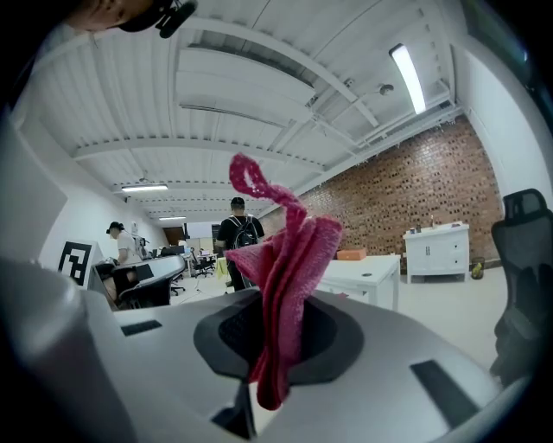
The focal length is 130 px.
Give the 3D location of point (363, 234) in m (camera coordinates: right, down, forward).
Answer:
(1.830, 0.282, 2.576)

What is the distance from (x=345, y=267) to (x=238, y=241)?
114.6 centimetres

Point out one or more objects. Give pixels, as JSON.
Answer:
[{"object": "cloth", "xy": [285, 277]}]

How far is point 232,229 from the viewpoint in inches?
61.03

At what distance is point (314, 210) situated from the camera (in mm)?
3814

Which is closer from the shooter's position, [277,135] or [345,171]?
[277,135]

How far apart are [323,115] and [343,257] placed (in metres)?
2.168

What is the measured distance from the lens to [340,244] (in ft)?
10.126

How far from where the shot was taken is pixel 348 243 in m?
2.894

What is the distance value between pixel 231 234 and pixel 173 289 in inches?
115.85

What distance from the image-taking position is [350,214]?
9.299ft

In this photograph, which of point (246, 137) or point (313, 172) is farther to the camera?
point (313, 172)

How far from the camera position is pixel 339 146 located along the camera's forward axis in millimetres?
2558

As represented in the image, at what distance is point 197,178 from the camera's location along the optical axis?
3.127 meters

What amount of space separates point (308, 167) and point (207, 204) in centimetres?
438.5

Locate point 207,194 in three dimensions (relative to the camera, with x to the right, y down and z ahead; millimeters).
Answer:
(-2552, -954, 4218)

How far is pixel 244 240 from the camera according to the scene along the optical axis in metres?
1.516

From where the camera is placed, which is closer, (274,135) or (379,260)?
(379,260)
